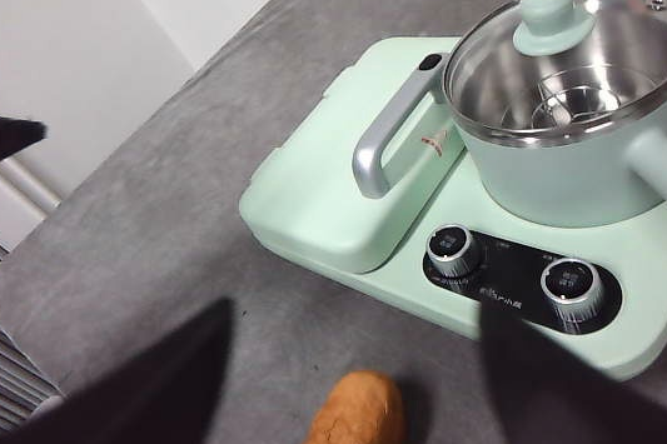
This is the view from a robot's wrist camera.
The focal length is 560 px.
In the photo, does the lid at pixel <576, 58> appear to the left of the hand?
no

how much do we shift the wrist sideways to center the fingers on the potato
right: 0.1 inches

Per the end effector's camera, does it need to go up or down to point at the lid at pixel <576, 58>?
up

